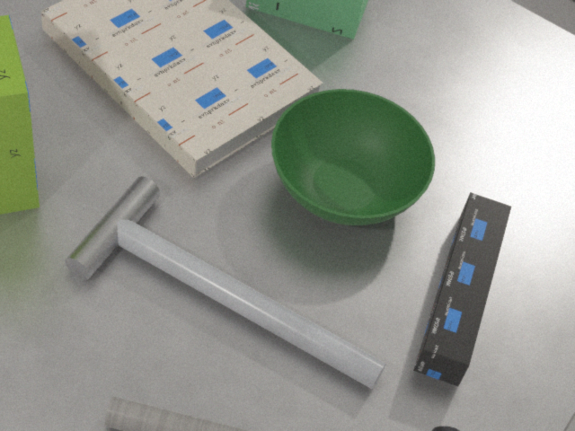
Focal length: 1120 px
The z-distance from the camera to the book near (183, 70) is 1113 mm.
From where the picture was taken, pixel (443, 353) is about 942 mm away.
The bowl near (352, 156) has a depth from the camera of 1102 mm.
